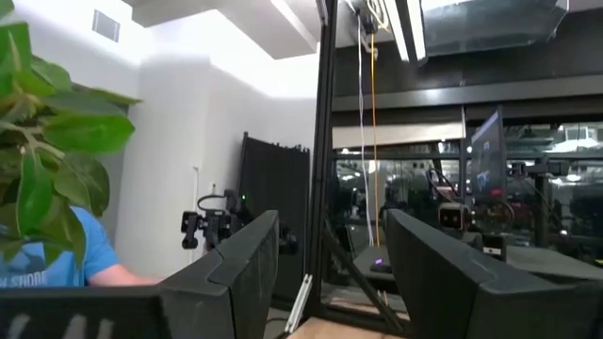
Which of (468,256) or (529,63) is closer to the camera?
(468,256)

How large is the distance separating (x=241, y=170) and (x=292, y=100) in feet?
3.767

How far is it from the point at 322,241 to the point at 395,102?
3.216 metres

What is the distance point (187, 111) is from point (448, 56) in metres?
2.965

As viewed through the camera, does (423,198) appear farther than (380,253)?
Yes

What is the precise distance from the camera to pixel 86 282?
986 millimetres

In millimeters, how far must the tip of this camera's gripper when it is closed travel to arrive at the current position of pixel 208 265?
54

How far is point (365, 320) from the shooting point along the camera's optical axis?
0.765 meters

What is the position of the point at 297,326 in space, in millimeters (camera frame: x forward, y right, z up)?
(743, -26, -383)

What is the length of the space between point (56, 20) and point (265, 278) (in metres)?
3.662

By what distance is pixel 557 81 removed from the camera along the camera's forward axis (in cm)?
311.9

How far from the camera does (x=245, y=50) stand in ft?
11.802

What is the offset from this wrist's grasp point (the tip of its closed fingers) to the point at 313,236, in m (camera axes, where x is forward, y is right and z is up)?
(0.711, 0.005, -0.161)

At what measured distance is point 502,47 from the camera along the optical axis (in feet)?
10.070

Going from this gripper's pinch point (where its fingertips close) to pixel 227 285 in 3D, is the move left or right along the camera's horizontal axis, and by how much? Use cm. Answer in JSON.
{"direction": "left", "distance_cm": 2.6}

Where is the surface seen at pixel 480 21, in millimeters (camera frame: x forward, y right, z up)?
(2709, 1547, 1338)

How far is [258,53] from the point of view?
3.787 m

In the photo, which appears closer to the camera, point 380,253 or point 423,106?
point 380,253

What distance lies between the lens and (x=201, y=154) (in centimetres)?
302.6

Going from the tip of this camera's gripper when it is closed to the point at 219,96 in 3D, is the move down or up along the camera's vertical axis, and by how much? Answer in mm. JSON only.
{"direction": "up", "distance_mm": 806}

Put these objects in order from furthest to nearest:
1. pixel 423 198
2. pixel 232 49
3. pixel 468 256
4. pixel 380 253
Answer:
pixel 423 198, pixel 232 49, pixel 380 253, pixel 468 256

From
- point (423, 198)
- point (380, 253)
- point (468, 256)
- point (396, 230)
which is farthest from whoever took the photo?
point (423, 198)

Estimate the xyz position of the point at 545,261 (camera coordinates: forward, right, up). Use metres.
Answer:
(1.034, 0.817, -0.313)

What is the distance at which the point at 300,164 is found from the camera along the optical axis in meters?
3.571

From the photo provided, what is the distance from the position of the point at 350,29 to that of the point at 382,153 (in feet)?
5.192

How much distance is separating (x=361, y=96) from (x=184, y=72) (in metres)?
2.091

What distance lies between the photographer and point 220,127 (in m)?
3.244
